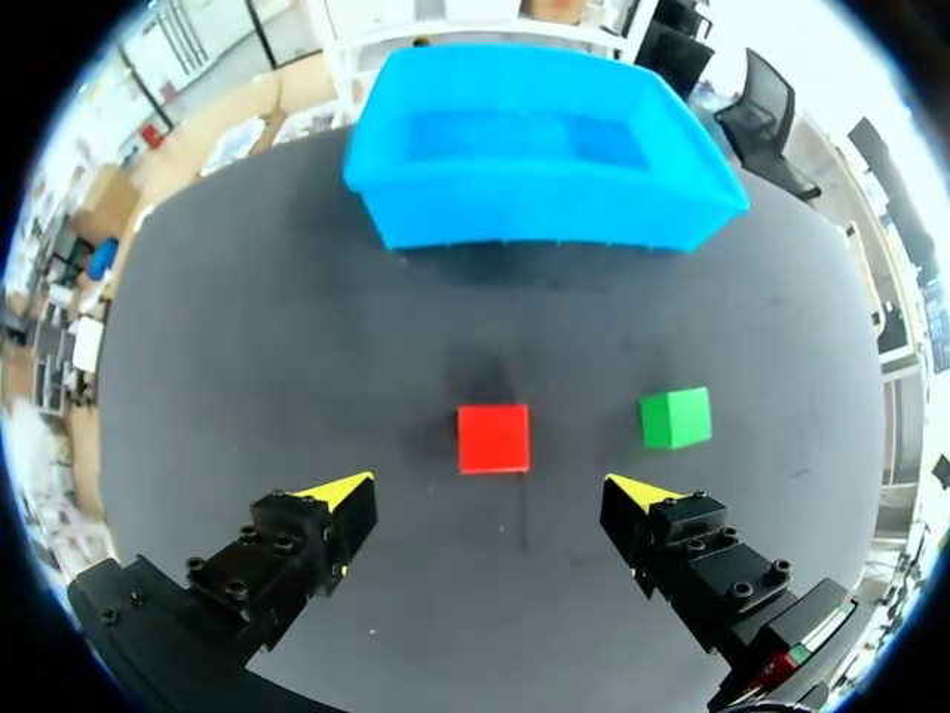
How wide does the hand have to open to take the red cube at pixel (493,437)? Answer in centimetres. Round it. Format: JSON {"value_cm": 3}
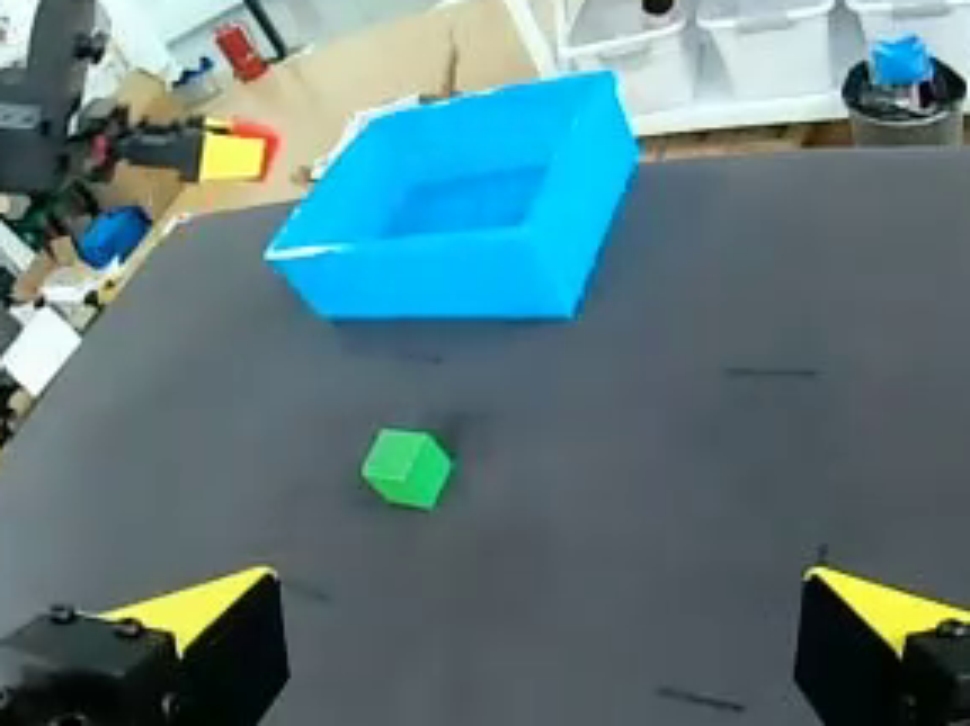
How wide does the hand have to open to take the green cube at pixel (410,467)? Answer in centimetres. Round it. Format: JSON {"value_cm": 5}
